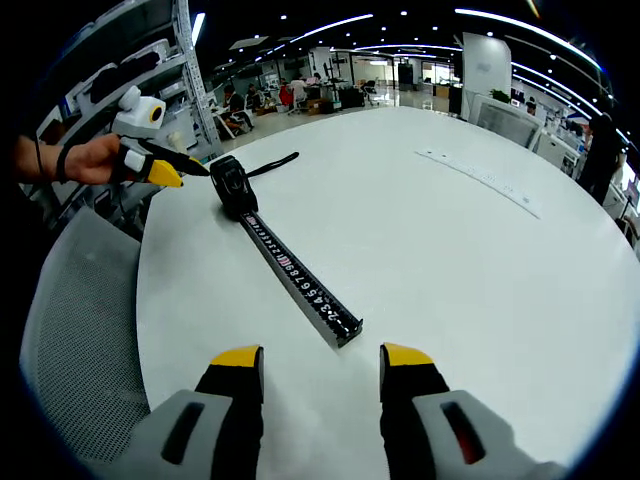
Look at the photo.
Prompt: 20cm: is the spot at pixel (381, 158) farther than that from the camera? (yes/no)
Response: yes

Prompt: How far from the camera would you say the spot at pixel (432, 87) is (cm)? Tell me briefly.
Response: The spot at pixel (432, 87) sits 382.3cm from the camera.

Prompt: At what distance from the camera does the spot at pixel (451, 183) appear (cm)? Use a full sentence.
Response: The camera is separated from the spot at pixel (451, 183) by 30.9cm.

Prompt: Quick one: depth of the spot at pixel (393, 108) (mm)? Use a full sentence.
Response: Measured from the camera, the spot at pixel (393, 108) is 811mm away.

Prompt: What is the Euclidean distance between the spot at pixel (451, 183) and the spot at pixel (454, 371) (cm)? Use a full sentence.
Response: The direct distance between the spot at pixel (451, 183) and the spot at pixel (454, 371) works out to 30.3cm.

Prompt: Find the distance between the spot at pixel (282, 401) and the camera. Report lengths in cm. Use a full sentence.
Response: The camera sees the spot at pixel (282, 401) at a depth of 13.0cm.

